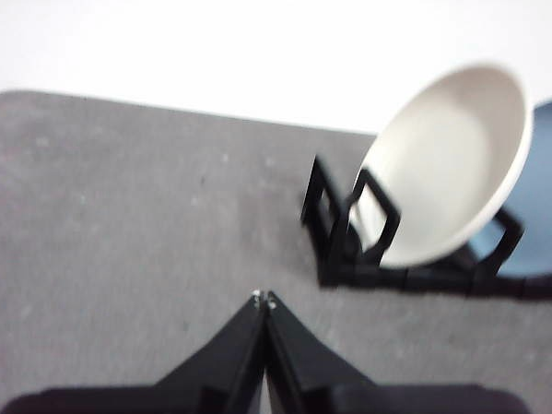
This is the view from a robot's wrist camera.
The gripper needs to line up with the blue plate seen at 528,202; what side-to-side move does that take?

0.277 meters right

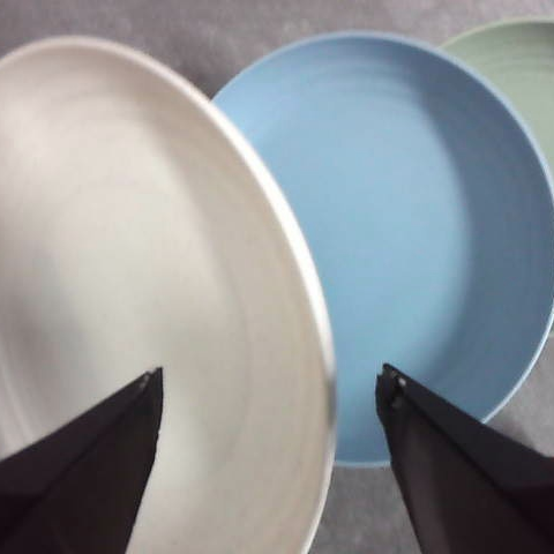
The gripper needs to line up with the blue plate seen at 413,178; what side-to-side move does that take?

0.067 meters right

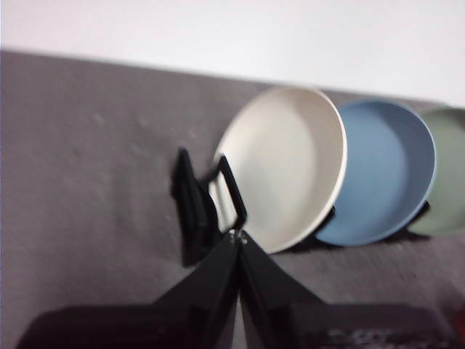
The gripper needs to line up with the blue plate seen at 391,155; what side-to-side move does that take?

0.197 meters right

